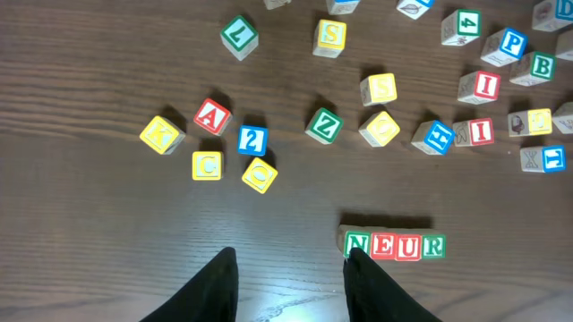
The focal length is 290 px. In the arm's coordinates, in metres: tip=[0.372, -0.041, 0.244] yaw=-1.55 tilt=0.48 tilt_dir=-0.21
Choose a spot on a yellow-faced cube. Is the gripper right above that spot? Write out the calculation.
Yellow-faced cube: pixel (260, 175)
Where the gripper would land: (262, 194)
Gap right in the picture: about -0.004 m
Gap up in the picture: about 0.019 m
Picture right, in the arm's axes = (cos(yaw), sin(yaw)) = (cos(-1.55), sin(-1.55)) = (0.021, -1.000)
Picture up, in the arm's axes = (-sin(yaw), cos(yaw)) = (1.000, 0.021)
Move = gap right * picture right + gap up * picture up = -0.004 * (0.021, -1.000) + 0.019 * (1.000, 0.021) = (0.019, 0.004) m
Goal = tip + move = (0.372, -0.041) + (0.019, 0.004) = (0.391, -0.037) m
Distance to move = sqrt(0.019^2 + 0.004^2) = 0.019 m
Lined up (within 0.02 m)? 0.019 < 0.02, so yes
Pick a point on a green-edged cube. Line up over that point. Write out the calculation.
Green-edged cube: pixel (325, 125)
Where the gripper would land: (262, 194)
Gap right in the picture: about 0.068 m
Gap up in the picture: about 0.076 m
Picture right, in the arm's axes = (cos(yaw), sin(yaw)) = (cos(-1.55), sin(-1.55)) = (0.021, -1.000)
Picture up, in the arm's axes = (-sin(yaw), cos(yaw)) = (1.000, 0.021)
Move = gap right * picture right + gap up * picture up = 0.068 * (0.021, -1.000) + 0.076 * (1.000, 0.021) = (0.077, -0.066) m
Goal = tip + move = (0.372, -0.041) + (0.077, -0.066) = (0.449, -0.107) m
Distance to move = sqrt(0.077^2 + (-0.066)^2) = 0.101 m
Lined up already (within 0.02 m)? 0.101 >= 0.02, so no
